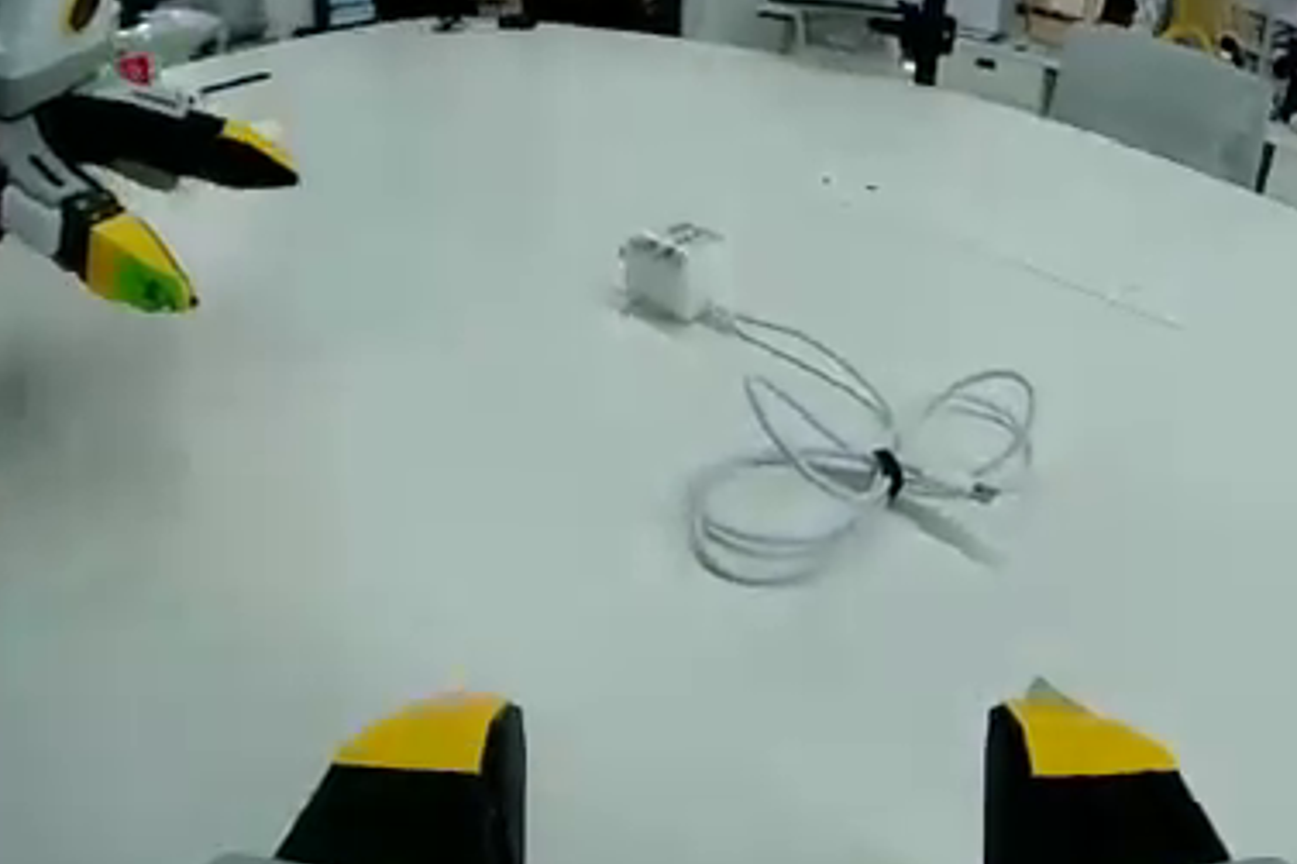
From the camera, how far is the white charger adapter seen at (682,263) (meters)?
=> 0.317 m
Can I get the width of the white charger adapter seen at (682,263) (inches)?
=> 2.0 in
